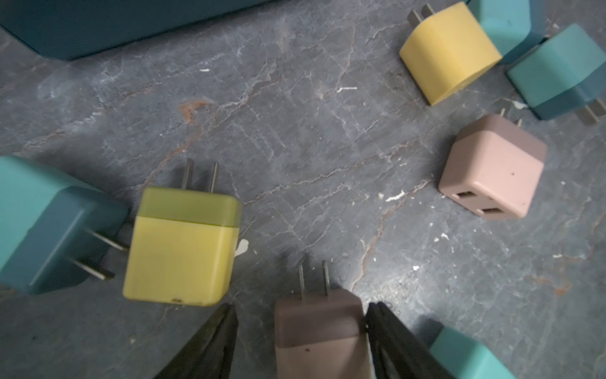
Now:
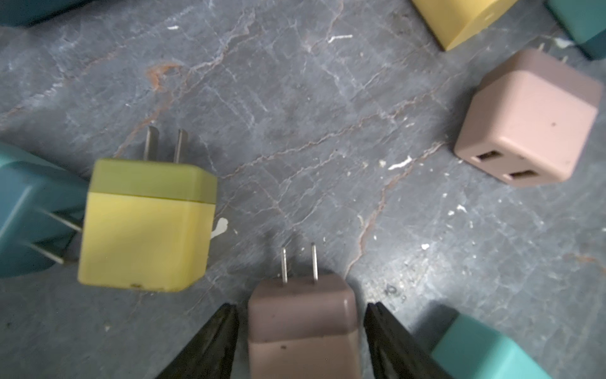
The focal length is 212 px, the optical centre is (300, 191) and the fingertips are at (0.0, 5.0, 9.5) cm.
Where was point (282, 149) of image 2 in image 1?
[297, 180]
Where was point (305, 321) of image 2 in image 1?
[322, 328]
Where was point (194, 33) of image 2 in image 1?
[223, 76]
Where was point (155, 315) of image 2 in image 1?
[179, 328]
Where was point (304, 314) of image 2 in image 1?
[321, 323]
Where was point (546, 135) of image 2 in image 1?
[507, 182]
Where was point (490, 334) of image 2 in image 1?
[469, 342]
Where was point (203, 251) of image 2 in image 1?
[230, 269]
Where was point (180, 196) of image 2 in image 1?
[216, 222]
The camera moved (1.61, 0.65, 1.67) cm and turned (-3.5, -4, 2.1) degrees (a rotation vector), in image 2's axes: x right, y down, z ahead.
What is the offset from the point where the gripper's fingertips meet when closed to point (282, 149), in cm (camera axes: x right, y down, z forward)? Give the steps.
In image 1: (297, 180)
Lens distortion: small
With the camera's turn undone = (297, 180) rotated by (3.5, 4, -2.1) degrees = (311, 167)
Disparity in x = 311 - 282 = 29 px
Pixels from centre = 311 - 300 = 11 px
Depth = (focal length * move right - pixels from centre * move ahead) / disparity = (212 * 1.61 - 11 * 1.67) / 29 = (341.32 - 18.37) / 29 = 322.95 / 29 = 11.1 cm
Right of the camera = (x - centre x) * depth / focal length = (282 - 300) * 11.1 / 212 = -0.9 cm
Down from the camera = (y - centre y) * depth / focal length = (149 - 191) * 11.1 / 212 = -2.2 cm
Offset = (right, down, depth) - fingertips = (-0.9, -2.2, 11.1) - (0.0, 5.0, 9.5) = (-0.9, -7.2, 1.6) cm
Would the fingertips close on that exact spot? no
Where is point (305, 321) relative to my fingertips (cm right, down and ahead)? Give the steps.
In image 1: (322, 328)
Lens distortion: small
With the camera's turn undone = (322, 328) rotated by (3.5, 4, -2.1) degrees = (341, 310)
Disparity in x = 341 - 305 = 36 px
Pixels from centre = 341 - 300 = 41 px
Depth = (focal length * move right - pixels from centre * move ahead) / disparity = (212 * 1.61 - 41 * 1.67) / 36 = (341.32 - 68.47) / 36 = 272.85 / 36 = 7.6 cm
Right of the camera ≈ 0.2 cm
Down from the camera ≈ 4.3 cm
Offset = (right, down, depth) - fingertips = (0.2, 4.3, 7.6) - (0.0, 5.0, 9.5) = (0.2, -0.7, -1.9) cm
Would the fingertips close on that exact spot? maybe
